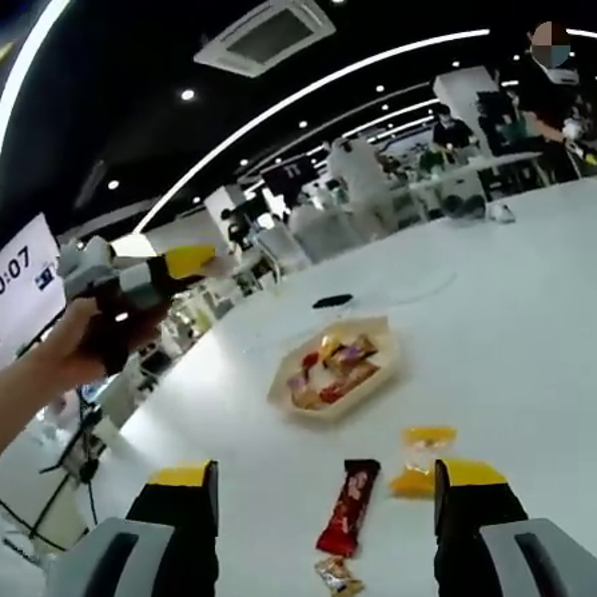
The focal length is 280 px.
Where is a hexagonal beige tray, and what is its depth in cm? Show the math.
Location: (377, 327)
Opposite edges: (281, 408), (391, 331)
Size in the image = √((391 − 281)² + (408 − 331)²) = 134 px
True size ≈ 19.7 cm
Depth = focal length × true size / size in the image = 280 × 19.7 / 134 = 41.2 cm
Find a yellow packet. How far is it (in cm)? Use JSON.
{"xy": [426, 444], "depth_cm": 22.4}
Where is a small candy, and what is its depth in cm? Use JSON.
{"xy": [338, 540], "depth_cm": 18.4}
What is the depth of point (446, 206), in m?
0.786
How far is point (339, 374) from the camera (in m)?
0.398
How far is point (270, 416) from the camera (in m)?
0.405
